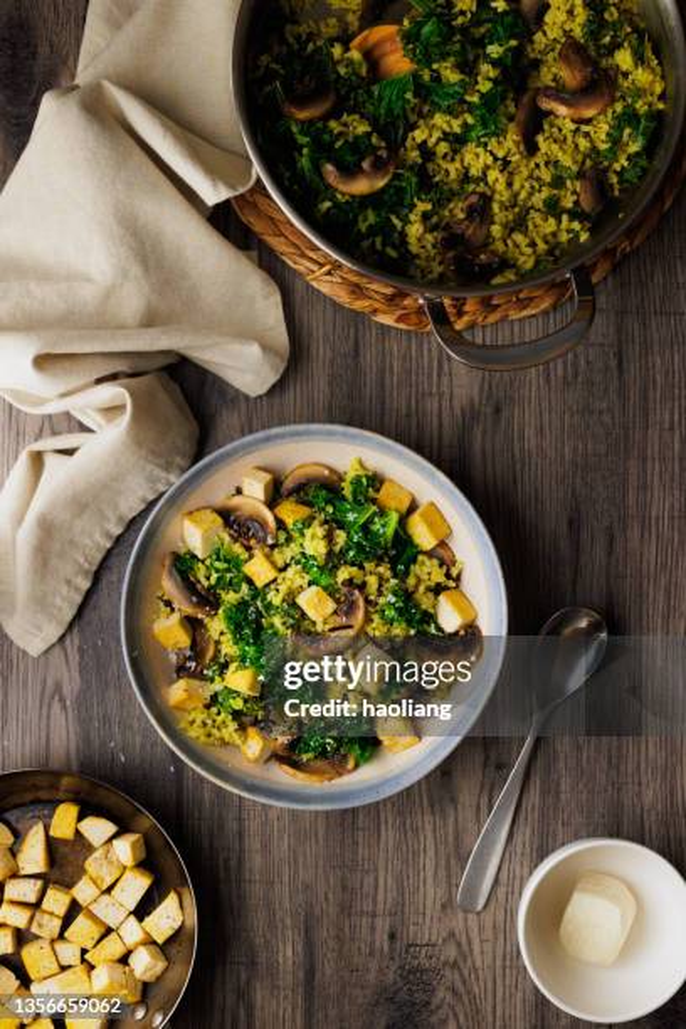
[request] What depth does the camera see the sliced mushroom @ (579,100) at in millimetres? Digits only.
[reply] 992
[request] Based on this photo, what's the distance between the white ceramic bowl @ (279,463) and the metal spoon @ (548,698) in millimetres? Digits only.
[reply] 208
[request] The metal spoon is how far from the camera in millimetres? Digits only.
[reply] 1063
